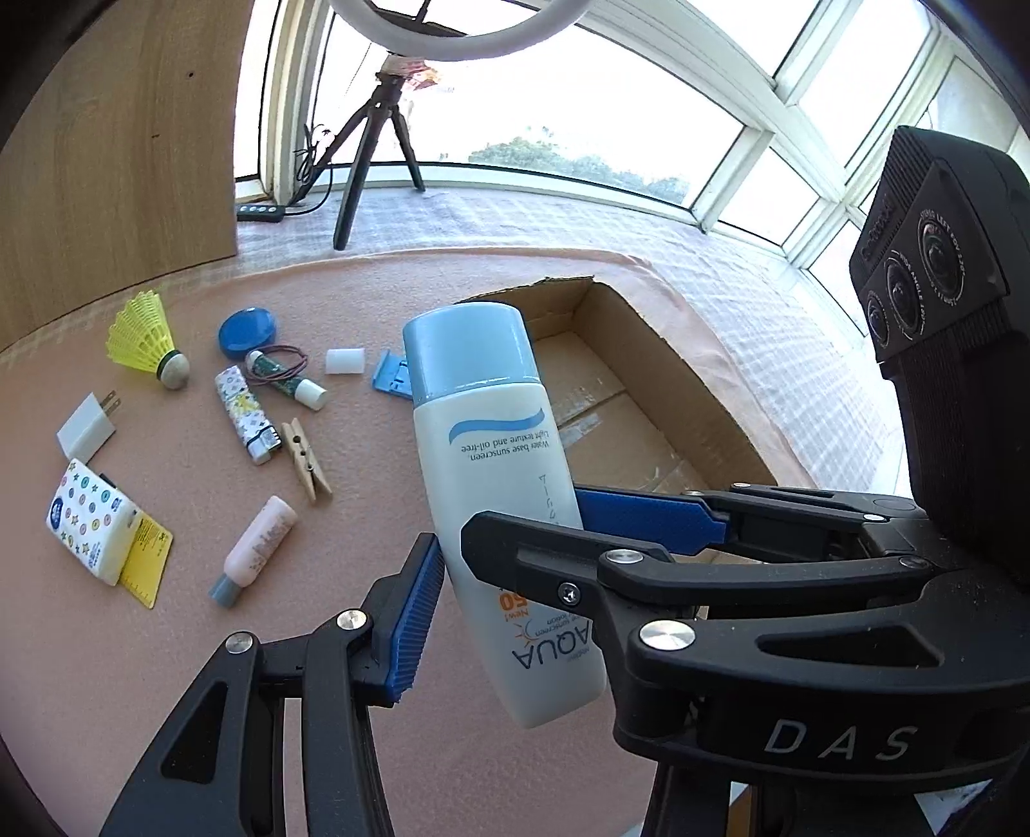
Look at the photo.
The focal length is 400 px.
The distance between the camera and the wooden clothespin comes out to 0.217 m.
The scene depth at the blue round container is 0.245 m.
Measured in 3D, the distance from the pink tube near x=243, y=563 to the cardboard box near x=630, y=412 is 0.314 m.
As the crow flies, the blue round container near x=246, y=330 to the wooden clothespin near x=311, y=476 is 0.138 m.
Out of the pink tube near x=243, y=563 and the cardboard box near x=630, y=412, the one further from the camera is the cardboard box.
